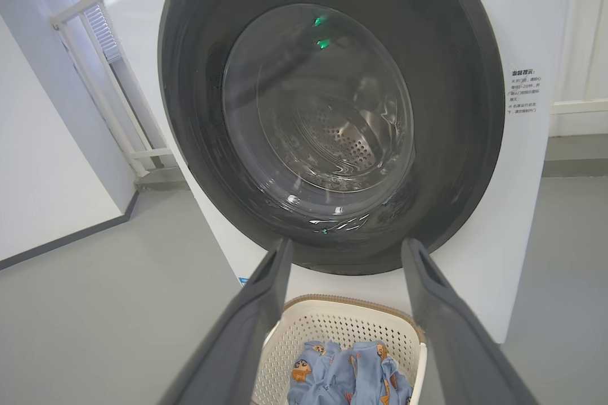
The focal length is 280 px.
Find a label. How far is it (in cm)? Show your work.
Pixel: (524, 86)
Endpoints: (522, 113), (524, 69)
Size in the image = √((524 − 522)² + (113 − 69)²) = 44 px
True size ≈ 4.3 cm
Distance = focal length × true size / size in the image = 280 × 4.3 / 44 = 27.4 cm
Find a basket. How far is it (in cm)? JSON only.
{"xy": [322, 318], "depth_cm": 53.5}
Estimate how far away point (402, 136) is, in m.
0.345
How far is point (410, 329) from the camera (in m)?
0.435
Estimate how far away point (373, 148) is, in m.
0.390
